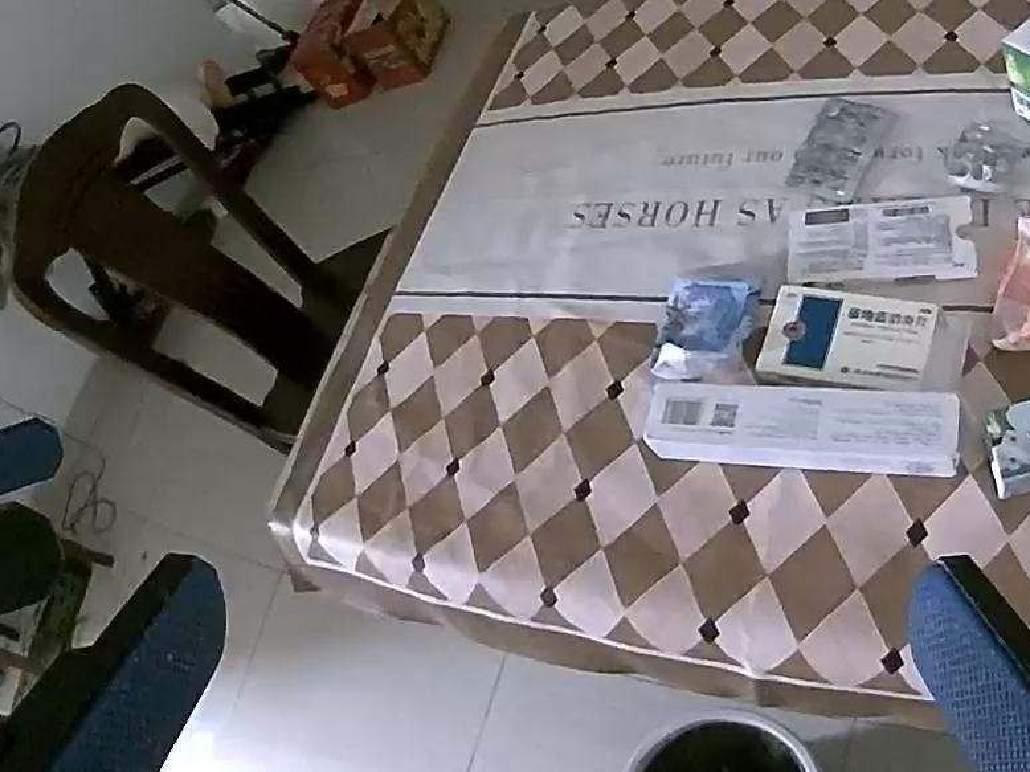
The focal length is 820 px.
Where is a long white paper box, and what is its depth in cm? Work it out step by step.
Position in the image: (805, 429)
Edges: (797, 469), (800, 386)
Size in the image = sqrt((800 - 797)^2 + (469 - 386)^2) = 83 px
Actual size: about 5.7 cm
Distance = focal length * actual size / size in the image = 820 * 5.7 / 83 = 56.3 cm
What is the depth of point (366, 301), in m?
0.805
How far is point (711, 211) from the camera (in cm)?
67.7
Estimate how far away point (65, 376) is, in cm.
221.2
